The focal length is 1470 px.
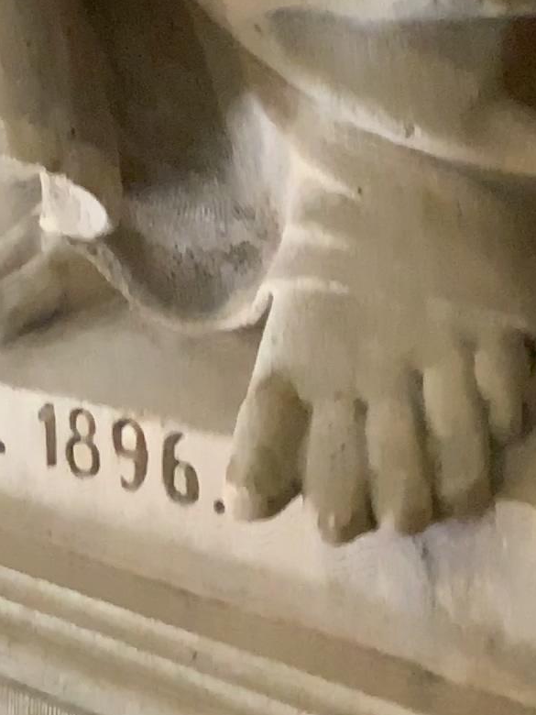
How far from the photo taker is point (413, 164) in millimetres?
1054

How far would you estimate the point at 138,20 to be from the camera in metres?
1.20

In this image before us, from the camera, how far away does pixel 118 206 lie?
46.1 inches

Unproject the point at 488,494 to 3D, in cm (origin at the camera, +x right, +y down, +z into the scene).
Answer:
(14, 9, 98)

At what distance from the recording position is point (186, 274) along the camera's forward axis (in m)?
1.25

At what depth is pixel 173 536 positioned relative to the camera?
1173mm

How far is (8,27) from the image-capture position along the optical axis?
102 cm

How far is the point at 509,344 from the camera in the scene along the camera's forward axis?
1017 millimetres

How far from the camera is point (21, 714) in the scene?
119 cm

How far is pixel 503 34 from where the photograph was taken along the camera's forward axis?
1062 millimetres
